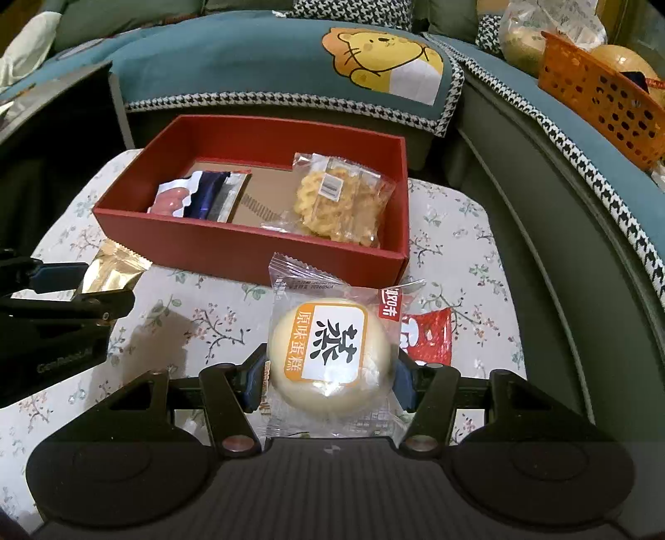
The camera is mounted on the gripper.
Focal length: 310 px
Prompt: Please identify which of the surface at (367,377) and the surface at (164,395) is nearest the camera. Answer in JSON.
Response: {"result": "surface at (164,395)"}

Prompt: Compared with the surface at (190,399), is the surface at (192,335) closer to the camera? Answer in JSON.
Response: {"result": false}

Prompt: Say which is nearer to the lens: the surface at (456,309) or the surface at (331,52). Answer in JSON.
Response: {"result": "surface at (456,309)"}

Prompt: What's the range from the camera to the surface at (497,428)? Measure in inches. Answer in JSON.
Response: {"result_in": 2.2}

